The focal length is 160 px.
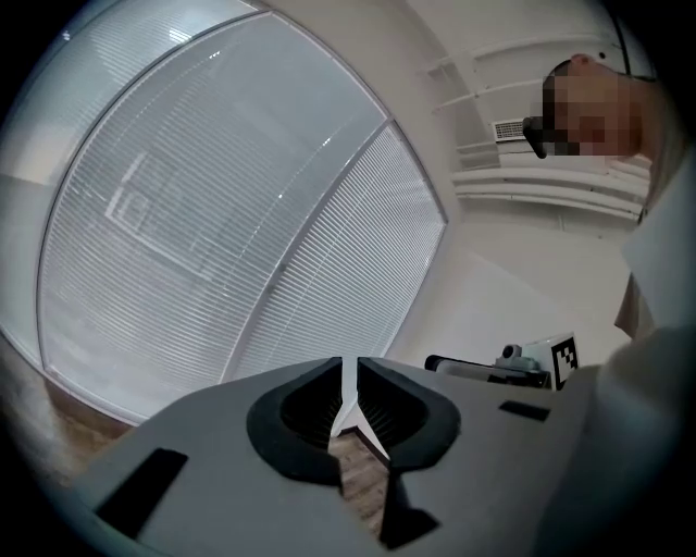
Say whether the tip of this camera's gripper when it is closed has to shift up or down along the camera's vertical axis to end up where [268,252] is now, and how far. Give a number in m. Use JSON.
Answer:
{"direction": "up", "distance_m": 0.164}

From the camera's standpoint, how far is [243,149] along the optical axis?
50.6 cm

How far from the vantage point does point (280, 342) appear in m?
0.79

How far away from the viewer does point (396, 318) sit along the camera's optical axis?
4.476 feet

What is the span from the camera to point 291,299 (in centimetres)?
79.1

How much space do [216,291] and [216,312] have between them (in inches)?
3.86

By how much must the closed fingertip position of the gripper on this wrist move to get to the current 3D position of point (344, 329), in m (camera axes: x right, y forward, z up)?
(-0.039, 0.927, -0.279)

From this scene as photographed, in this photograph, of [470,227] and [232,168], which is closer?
[232,168]

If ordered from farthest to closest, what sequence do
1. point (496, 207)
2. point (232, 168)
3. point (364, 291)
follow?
point (496, 207), point (364, 291), point (232, 168)

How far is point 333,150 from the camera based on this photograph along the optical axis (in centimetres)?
73.0

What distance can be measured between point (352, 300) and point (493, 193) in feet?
5.78

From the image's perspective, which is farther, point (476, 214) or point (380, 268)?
point (476, 214)

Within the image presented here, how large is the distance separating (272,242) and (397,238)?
0.85 meters

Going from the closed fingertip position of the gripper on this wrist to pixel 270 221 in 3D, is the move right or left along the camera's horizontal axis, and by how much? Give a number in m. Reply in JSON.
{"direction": "left", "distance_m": 0.350}

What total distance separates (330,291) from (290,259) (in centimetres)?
28.7

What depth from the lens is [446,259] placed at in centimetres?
166.7

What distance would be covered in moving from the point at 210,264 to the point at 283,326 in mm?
447

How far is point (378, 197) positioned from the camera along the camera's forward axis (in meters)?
0.97

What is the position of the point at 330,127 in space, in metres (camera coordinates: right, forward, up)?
(-0.100, 0.684, 0.793)

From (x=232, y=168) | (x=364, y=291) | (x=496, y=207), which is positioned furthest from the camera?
(x=496, y=207)

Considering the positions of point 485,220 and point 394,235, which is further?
point 485,220

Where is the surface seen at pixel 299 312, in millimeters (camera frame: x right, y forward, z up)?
(-258, 829, -182)

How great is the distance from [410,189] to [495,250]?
3.752 ft

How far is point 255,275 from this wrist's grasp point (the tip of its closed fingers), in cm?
69.8

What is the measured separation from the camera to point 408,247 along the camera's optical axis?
125.4 centimetres

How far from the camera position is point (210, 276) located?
55.3 centimetres

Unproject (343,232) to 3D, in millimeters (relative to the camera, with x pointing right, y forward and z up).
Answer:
(-32, 881, 252)
